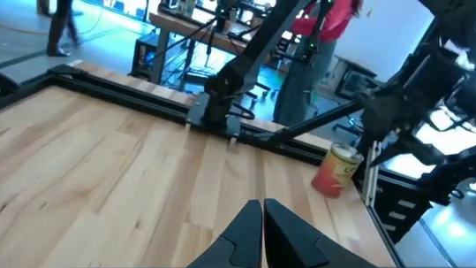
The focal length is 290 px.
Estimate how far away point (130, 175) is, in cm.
45.9
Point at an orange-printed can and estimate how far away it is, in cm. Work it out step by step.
Location: (343, 159)
Opposite edges: (322, 193), (350, 147)
Apparent span = √((350 − 322)² + (193 − 147)²) = 54 px
Actual span ≈ 10.9 cm
Distance from the camera = focal length × actual span ÷ apparent span = 290 × 10.9 ÷ 54 = 58.5 cm
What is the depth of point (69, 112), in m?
0.551
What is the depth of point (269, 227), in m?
0.089
